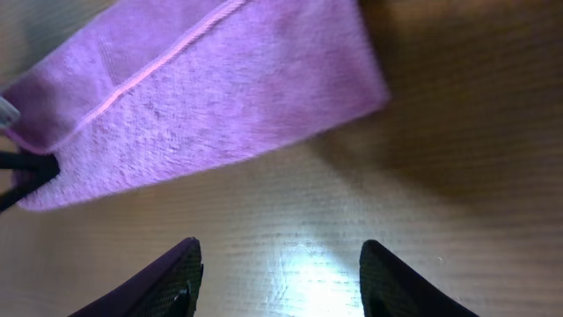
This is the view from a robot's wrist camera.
The horizontal offset in the image from the tool tip to the lilac microfibre cloth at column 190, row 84 is 0.056m to the left.
To line the gripper up with the lilac microfibre cloth in its own frame, it must move 0.039m up.
For the fingertips to be even with the lilac microfibre cloth, the arm must advance 0.109m.
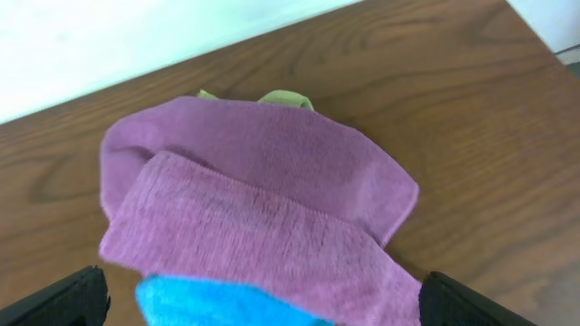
For the fingertips to be even with the purple cloth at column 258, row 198, the arm must advance 0.123m.
